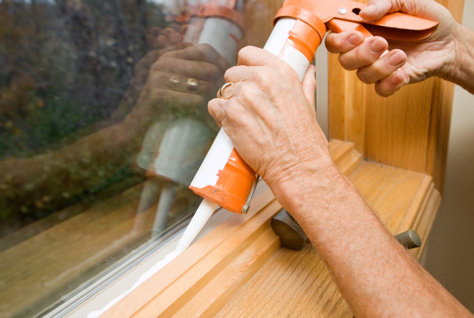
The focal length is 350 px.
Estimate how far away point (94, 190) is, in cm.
35.1
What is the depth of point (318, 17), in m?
0.361
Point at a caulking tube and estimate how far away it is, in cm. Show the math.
Pixel: (222, 152)
Edge pixels: (180, 251), (303, 21)
Apparent size = sqrt((303 - 180)**2 + (251 - 21)**2) = 261 px
Actual size ~ 25.0 cm
Distance from the camera = focal length * actual size / apparent size = 350 * 25.0 / 261 = 33.5 cm
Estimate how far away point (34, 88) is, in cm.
27.8
